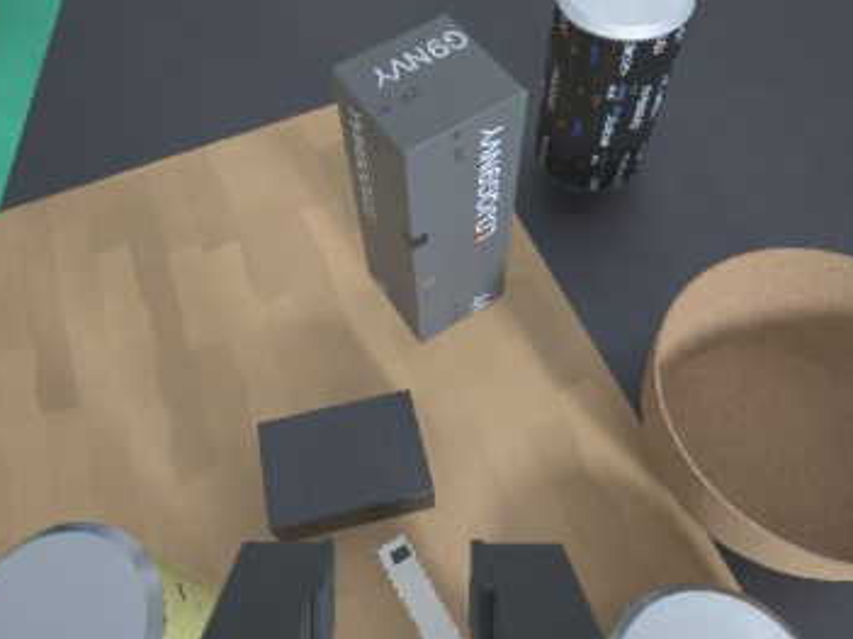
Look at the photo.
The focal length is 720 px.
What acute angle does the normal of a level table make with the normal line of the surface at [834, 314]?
78 deg.
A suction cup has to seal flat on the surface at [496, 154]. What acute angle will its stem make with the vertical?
90 deg.
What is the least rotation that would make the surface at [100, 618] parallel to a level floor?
0 deg.
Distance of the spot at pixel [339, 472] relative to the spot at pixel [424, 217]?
12.2 cm.
